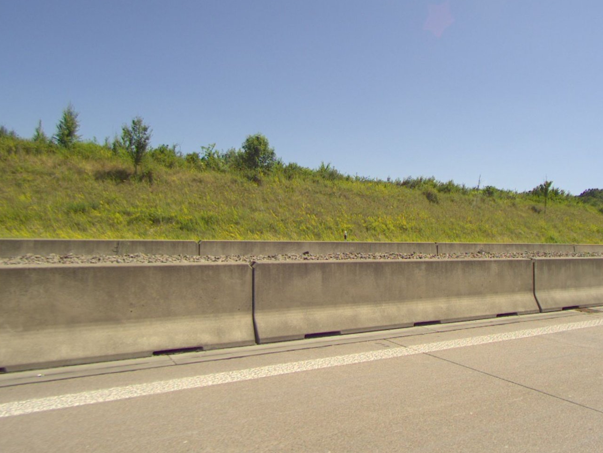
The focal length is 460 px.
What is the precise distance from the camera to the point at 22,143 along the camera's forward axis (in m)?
30.3

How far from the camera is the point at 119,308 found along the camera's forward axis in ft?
17.4

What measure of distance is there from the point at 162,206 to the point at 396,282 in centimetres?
2419

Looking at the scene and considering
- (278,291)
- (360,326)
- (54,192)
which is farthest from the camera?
(54,192)

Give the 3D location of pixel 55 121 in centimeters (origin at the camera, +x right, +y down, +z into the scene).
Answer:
(-1741, -711, 3315)

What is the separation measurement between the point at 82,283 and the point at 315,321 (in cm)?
300

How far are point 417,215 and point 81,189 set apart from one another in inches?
1072

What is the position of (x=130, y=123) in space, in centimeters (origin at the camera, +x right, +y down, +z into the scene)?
(-1142, -665, 3121)

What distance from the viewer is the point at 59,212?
26.2m

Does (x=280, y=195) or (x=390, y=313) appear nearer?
(x=390, y=313)

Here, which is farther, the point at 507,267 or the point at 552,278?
the point at 552,278

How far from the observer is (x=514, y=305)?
8572mm

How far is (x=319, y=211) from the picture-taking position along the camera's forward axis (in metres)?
36.1

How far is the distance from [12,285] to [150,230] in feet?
75.9

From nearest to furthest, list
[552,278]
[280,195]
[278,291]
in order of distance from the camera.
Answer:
[278,291]
[552,278]
[280,195]

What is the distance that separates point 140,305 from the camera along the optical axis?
5.40 m

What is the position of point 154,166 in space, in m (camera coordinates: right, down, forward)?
(-10.30, -4.02, 32.52)

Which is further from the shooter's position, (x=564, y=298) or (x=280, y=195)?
(x=280, y=195)

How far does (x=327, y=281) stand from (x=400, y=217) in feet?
109

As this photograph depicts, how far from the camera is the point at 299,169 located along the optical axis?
42.3 m

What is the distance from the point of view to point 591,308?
9136 mm

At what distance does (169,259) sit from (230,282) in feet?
4.76

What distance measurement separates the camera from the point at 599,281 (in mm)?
10294
